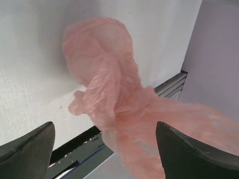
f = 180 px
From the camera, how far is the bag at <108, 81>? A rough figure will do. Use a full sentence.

The bag at <108, 81> is at a depth of 20 cm.

